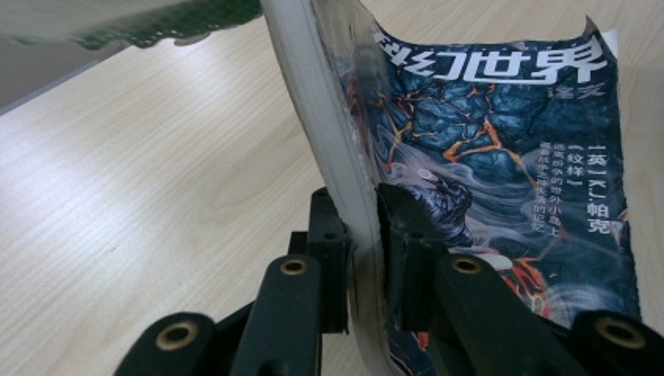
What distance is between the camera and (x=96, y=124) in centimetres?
31.1

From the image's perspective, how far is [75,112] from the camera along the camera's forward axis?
337 millimetres

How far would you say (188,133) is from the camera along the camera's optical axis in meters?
0.27

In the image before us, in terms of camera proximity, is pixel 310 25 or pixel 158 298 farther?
pixel 158 298

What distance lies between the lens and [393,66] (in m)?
0.27

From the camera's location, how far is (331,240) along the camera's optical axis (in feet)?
0.25

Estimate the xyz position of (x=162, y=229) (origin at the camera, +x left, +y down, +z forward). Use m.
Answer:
(0.102, 0.026, 0.205)

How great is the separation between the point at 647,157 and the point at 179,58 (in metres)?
0.42

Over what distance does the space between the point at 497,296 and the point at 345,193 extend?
0.126ft

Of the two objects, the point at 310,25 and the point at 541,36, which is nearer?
the point at 310,25

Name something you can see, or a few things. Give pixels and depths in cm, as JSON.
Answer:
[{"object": "magazine", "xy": [501, 171], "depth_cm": 17.9}]

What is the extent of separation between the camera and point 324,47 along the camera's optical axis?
70 millimetres

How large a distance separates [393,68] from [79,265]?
0.818 ft

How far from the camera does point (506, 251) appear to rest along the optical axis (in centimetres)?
14.2

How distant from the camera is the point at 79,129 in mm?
310

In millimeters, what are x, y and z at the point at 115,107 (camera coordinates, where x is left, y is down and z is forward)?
(211, -78, 329)

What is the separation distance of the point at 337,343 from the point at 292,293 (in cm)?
8.7
